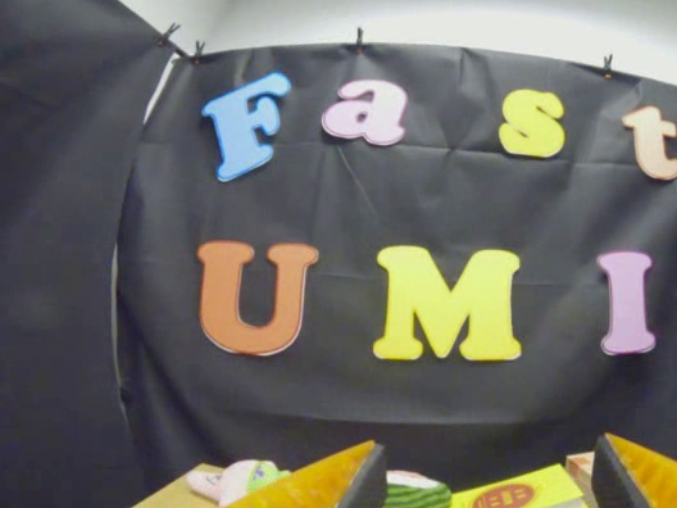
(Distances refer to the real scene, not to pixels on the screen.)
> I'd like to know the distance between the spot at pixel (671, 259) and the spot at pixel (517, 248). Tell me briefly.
Just about 37.4 centimetres.
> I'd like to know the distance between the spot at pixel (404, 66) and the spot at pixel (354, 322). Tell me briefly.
Just about 69.7 centimetres.
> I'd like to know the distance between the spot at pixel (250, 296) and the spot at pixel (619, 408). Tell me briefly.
Just about 86.2 centimetres.
